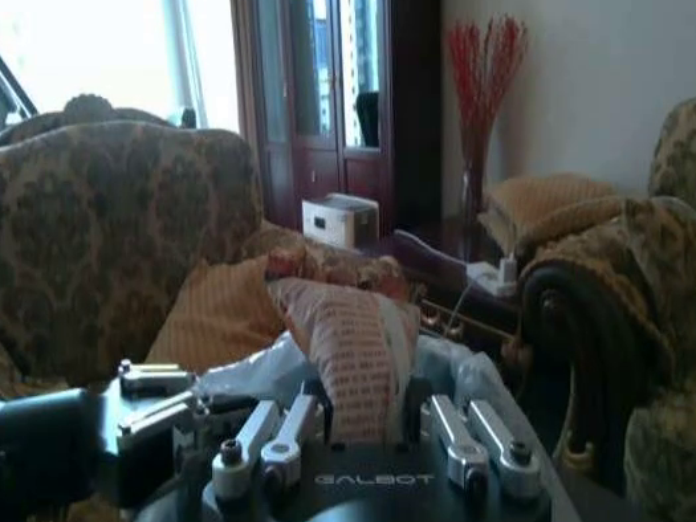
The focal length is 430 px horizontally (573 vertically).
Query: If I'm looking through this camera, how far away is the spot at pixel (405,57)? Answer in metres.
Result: Estimated at 2.212 m.
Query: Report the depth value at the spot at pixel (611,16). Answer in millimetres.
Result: Maybe 1739 mm.
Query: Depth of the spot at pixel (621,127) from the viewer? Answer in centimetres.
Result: Depth: 177.0 cm.
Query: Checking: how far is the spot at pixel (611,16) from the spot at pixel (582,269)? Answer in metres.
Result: I get 1.079 m.
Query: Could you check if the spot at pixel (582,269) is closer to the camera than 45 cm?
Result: no
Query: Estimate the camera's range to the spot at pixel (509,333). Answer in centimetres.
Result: Looks like 138.0 cm.
